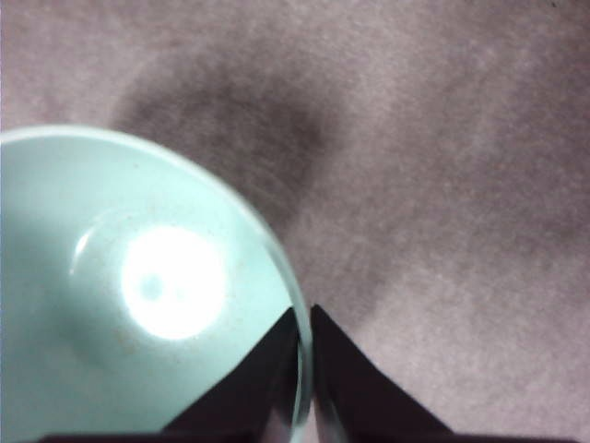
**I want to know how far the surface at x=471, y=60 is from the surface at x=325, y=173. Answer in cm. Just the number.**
6

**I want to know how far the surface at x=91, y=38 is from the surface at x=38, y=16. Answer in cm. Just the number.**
2

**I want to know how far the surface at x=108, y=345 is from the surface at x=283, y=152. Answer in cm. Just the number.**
10

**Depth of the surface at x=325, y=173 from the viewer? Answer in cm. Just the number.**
15

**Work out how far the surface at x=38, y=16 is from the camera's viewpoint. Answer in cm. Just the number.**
15

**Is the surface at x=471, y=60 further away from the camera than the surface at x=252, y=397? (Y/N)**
Y

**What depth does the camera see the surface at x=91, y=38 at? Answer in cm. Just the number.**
15

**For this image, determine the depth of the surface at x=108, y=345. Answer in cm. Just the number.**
17

